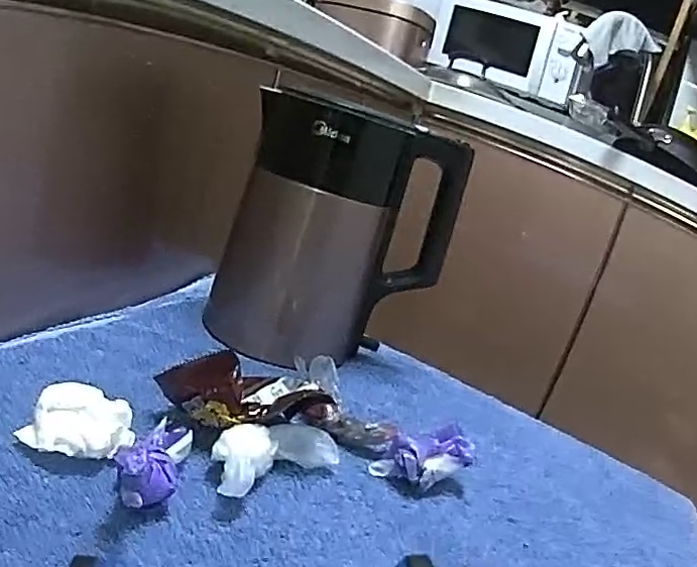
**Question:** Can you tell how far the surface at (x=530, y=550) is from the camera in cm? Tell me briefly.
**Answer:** Estimated at 39.4 centimetres.

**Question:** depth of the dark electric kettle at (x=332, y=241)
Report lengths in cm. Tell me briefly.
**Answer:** 53.5 centimetres, roughly.

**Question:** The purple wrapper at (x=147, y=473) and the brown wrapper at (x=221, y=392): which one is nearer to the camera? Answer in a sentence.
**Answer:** The purple wrapper is nearer the lens.

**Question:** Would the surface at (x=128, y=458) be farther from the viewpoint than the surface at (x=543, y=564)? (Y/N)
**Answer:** N

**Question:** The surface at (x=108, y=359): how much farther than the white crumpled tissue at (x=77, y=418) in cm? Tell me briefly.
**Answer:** Estimated 13.0 centimetres.

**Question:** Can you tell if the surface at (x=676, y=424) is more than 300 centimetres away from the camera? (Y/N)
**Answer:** N

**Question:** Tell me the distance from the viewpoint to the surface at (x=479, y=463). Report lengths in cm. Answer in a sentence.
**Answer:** That's 49.6 centimetres.

